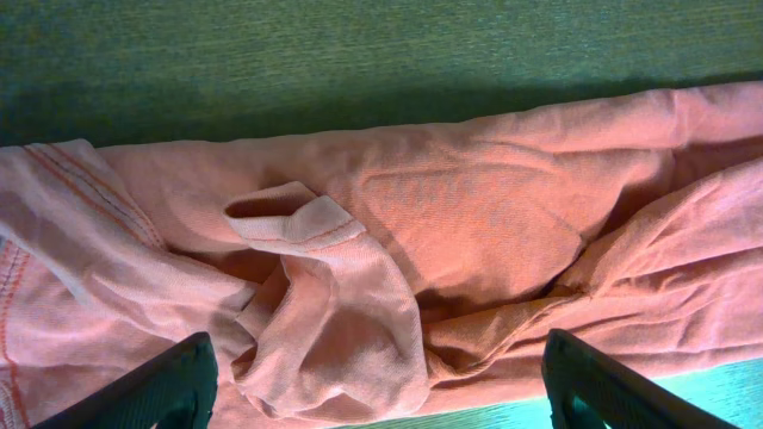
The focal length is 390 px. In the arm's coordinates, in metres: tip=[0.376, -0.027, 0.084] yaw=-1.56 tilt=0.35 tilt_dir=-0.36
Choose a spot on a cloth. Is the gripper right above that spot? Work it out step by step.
Cloth: at (377, 255)
Going straight down, the gripper lands at: (361, 284)
Offset right in the image ≈ 0.005 m
Offset up in the image ≈ 0.013 m
Image right, in the arm's axes = (cos(yaw), sin(yaw)) = (cos(-1.56), sin(-1.56)) = (0.011, -1.000)
Image up, in the arm's axes = (-sin(yaw), cos(yaw)) = (1.000, 0.011)
Move = offset right × image right + offset up × image up = 0.005 × (0.011, -1.000) + 0.013 × (1.000, 0.011) = (0.013, -0.005) m
New position = tip + move = (0.376, -0.027) + (0.013, -0.005) = (0.389, -0.032) m
Length of the move = √(0.013² + (-0.005)²) = 0.014 m
Lined up (within 0.02 m)? 0.014 < 0.02, so yes
